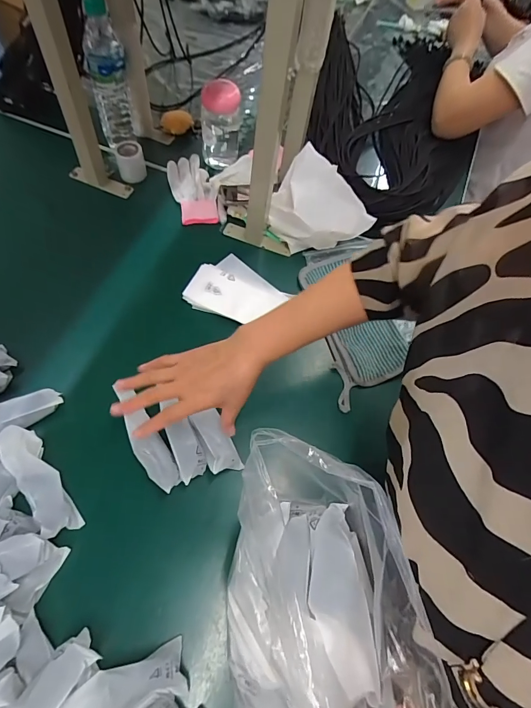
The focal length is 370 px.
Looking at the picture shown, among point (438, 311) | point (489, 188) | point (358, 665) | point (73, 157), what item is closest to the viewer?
point (358, 665)

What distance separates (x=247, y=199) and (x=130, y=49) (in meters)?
0.338

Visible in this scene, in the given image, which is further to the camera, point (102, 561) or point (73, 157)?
point (73, 157)

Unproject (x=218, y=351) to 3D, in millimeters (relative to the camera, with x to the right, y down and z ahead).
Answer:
(-55, 0, 421)

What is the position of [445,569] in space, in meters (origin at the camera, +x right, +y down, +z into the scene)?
(0.101, 0.124, 0.212)

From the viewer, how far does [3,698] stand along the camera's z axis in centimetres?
29.9

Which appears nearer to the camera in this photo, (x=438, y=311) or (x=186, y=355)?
(x=438, y=311)

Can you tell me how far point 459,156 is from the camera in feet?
2.778

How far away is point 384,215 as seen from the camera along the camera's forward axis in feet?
2.324

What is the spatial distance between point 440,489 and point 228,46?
4.183 feet

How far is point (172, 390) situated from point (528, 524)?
33.5 centimetres

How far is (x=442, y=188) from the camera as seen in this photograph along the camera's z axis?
797mm

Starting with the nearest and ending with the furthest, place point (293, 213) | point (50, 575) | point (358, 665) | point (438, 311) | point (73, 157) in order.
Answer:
point (358, 665), point (438, 311), point (50, 575), point (293, 213), point (73, 157)

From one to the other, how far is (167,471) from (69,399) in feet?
0.677

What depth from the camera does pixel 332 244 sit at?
0.688m

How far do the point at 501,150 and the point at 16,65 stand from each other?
1028 mm

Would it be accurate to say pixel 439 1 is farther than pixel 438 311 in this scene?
Yes

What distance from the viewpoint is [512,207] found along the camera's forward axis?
10.31 inches

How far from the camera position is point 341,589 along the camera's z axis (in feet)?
0.956

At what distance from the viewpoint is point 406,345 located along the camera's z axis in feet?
1.981

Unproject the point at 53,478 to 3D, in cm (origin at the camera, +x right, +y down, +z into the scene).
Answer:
(-26.6, 15.7, 43.6)

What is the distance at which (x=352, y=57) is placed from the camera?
3.570 feet

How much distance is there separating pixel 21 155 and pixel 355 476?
0.887 metres
